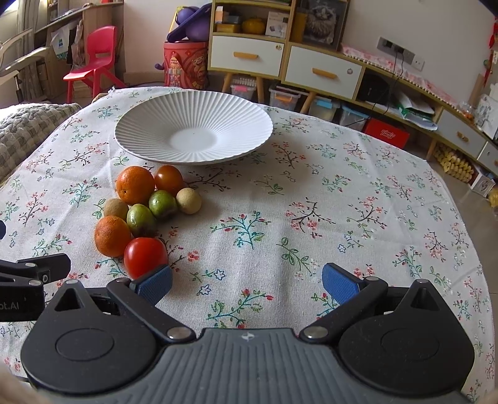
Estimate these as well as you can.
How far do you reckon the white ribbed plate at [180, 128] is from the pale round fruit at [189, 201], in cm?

It comes to 16.0 cm.

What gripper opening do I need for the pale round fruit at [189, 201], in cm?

I'd estimate 2.3 cm.

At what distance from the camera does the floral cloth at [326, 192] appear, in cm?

Around 27.6 cm.

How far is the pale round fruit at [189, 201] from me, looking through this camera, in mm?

214 mm.

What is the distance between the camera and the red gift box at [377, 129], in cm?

Its depth is about 109.9 cm.

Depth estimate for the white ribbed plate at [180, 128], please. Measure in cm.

I'd estimate 31.8 cm.

